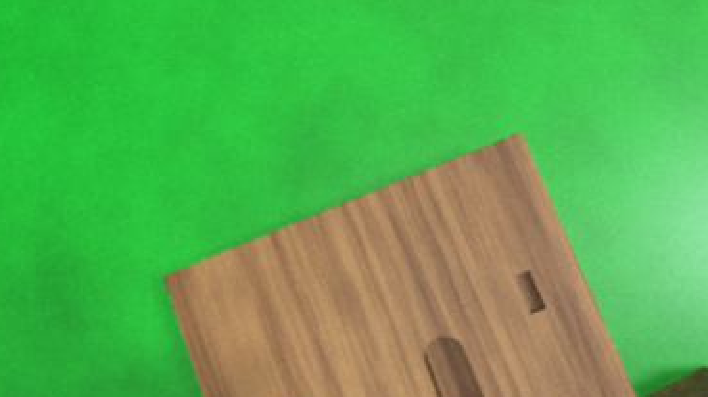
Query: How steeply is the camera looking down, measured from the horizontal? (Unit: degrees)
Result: ~80 deg
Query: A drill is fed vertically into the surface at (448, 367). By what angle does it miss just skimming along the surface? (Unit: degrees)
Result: ~90 deg
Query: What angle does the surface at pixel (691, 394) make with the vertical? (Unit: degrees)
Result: ~0 deg
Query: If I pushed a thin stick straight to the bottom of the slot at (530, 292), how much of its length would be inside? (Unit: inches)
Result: ~0.3 in
